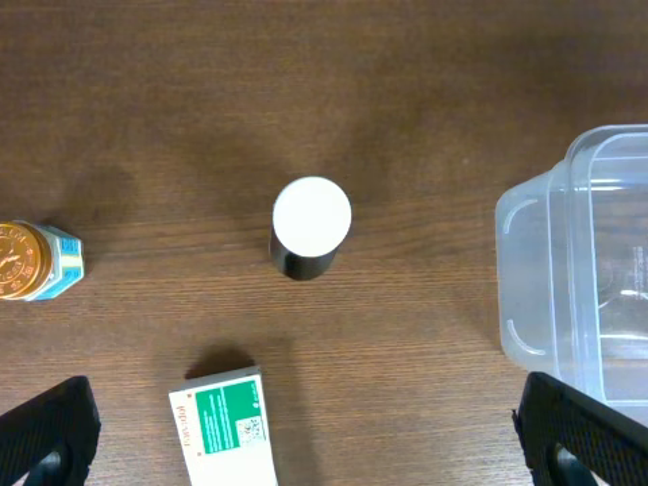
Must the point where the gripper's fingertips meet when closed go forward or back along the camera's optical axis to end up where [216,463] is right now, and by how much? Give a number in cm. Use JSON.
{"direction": "forward", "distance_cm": 14.0}

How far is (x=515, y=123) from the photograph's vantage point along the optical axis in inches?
11.44

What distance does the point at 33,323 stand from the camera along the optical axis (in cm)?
26.0

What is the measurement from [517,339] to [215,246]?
199 mm

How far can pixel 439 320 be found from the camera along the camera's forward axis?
27.8 cm

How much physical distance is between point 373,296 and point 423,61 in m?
0.157

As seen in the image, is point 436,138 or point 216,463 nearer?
point 216,463

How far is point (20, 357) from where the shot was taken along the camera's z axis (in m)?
0.258

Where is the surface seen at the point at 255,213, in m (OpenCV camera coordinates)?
(-0.043, -0.018, 0.275)

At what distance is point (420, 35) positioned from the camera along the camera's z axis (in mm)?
291

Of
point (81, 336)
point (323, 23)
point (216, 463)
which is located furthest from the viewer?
point (323, 23)

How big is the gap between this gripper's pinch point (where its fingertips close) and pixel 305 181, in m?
0.090

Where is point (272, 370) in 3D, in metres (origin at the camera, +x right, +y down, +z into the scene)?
(-0.032, 0.078, 0.268)

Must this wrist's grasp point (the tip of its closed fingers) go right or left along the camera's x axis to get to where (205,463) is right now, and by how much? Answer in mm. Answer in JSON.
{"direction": "left", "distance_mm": 61}

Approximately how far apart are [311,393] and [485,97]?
22.1 cm

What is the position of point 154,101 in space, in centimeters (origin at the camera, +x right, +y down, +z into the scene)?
(-10.8, -9.0, 27.5)

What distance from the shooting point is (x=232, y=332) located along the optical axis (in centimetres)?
26.8

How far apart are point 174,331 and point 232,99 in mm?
151

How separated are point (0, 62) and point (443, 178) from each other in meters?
0.292

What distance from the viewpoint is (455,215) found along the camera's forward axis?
0.283m

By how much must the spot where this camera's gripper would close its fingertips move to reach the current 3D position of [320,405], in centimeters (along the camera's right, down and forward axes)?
(0.1, 6.6, 17.4)

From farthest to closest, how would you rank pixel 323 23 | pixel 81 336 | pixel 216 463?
pixel 323 23, pixel 81 336, pixel 216 463

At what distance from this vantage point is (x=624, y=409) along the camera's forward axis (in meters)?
0.279

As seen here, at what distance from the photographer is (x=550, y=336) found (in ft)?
0.709

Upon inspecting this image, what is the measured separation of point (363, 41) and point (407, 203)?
0.110 meters

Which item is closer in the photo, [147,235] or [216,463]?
[216,463]
